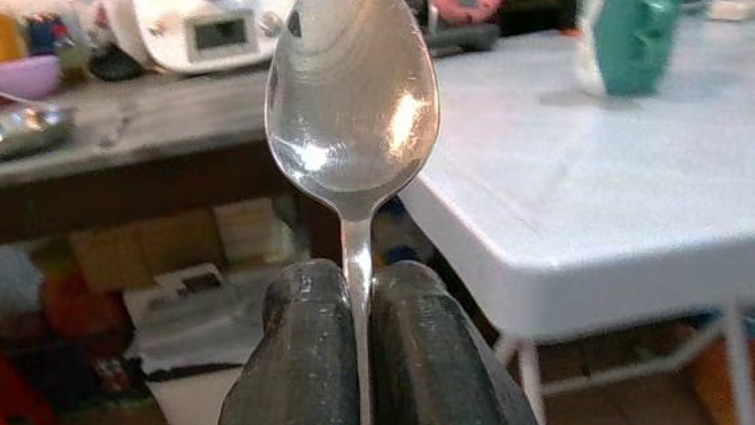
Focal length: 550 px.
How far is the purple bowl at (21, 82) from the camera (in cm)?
93.6
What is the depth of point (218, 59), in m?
0.917
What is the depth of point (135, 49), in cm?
110.8
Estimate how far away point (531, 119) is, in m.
0.484
